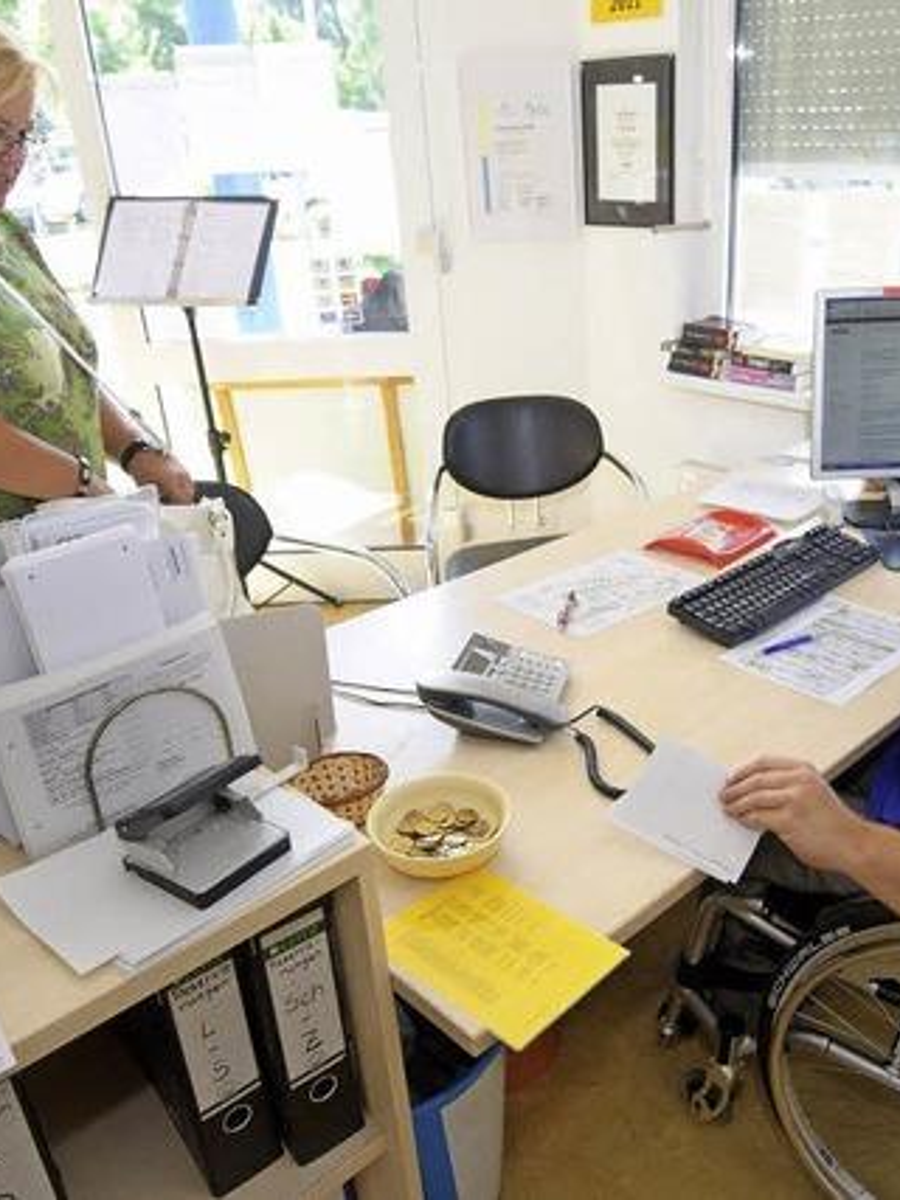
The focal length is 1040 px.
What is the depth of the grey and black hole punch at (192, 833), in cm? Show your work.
Opposite edges: (120, 847), (261, 765)
Physical size: about 13.8 cm
Size in pixels = sqrt((261 - 120)^2 + (847 - 765)^2) = 163 px
Depth = focal length * physical size / size in pixels = 1040 * 13.8 / 163 = 88.0 cm
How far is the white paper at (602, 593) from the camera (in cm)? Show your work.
Opposite edges: (502, 602), (703, 577)
Physical size: about 35.2 cm
Size in pixels = sqrt((703 - 502)^2 + (602 - 577)^2) = 203 px
Depth = focal length * physical size / size in pixels = 1040 * 35.2 / 203 = 180.3 cm
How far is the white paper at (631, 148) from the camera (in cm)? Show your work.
Opposite edges: (629, 82), (630, 203)
Physical size: about 33.6 cm
Size in pixels = sqrt((630 - 629)^2 + (203 - 82)^2) = 121 px
Depth = focal length * physical size / size in pixels = 1040 * 33.6 / 121 = 288.8 cm
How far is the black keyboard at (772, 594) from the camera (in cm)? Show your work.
Opposite edges: (690, 630), (864, 540)
Physical size: about 32.5 cm
Size in pixels = sqrt((864 - 690)^2 + (630 - 540)^2) = 196 px
Depth = focal length * physical size / size in pixels = 1040 * 32.5 / 196 = 172.4 cm
